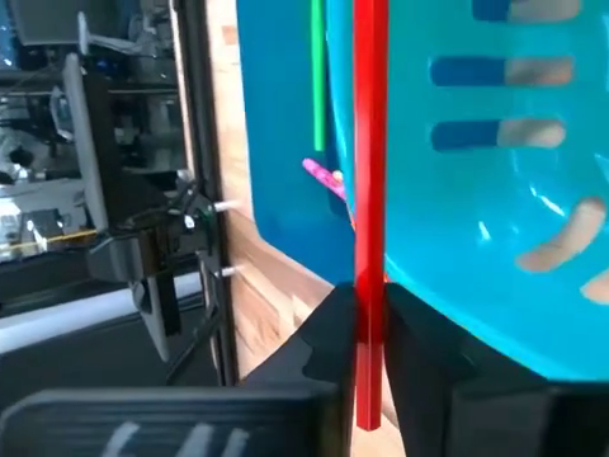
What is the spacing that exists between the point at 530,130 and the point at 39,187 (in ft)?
12.38

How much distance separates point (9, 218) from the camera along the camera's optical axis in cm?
327.1

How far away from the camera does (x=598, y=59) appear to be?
0.16 metres

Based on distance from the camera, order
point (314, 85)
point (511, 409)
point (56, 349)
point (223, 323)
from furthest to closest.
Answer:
point (56, 349) → point (223, 323) → point (314, 85) → point (511, 409)

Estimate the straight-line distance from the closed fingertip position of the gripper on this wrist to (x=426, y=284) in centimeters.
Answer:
4.9

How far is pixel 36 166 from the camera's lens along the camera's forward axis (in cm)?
322.6

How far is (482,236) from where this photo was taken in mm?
169

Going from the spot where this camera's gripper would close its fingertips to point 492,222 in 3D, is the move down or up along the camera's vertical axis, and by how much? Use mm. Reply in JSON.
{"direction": "up", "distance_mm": 21}

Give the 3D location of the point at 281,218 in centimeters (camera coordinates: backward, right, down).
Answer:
(-35.0, -1.9, -0.8)

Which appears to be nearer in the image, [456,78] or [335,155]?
[456,78]

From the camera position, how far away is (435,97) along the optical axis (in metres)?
0.17

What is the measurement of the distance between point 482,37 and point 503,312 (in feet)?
0.39

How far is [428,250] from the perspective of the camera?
0.16 metres

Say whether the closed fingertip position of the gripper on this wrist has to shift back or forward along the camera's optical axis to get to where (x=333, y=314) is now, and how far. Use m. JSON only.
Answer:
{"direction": "back", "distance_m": 0.024}

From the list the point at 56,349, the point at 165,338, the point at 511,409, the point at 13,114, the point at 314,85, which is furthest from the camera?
the point at 56,349

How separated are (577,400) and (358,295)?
6.3 cm

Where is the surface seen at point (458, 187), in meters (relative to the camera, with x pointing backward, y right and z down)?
(-0.174, 0.067, -0.018)

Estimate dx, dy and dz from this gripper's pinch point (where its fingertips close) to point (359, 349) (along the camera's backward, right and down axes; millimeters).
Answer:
(10, -5, 10)

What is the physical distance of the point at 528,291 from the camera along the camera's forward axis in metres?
0.15

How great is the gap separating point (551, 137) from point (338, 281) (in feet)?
0.46

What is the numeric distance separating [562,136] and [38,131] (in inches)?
145.74

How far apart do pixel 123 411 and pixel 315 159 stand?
0.33 meters

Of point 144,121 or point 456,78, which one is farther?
point 144,121

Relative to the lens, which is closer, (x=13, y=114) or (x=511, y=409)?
(x=511, y=409)

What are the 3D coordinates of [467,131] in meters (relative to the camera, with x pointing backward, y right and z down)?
(-0.179, 0.073, -0.043)

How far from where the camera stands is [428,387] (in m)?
0.07

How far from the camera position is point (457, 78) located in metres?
0.17
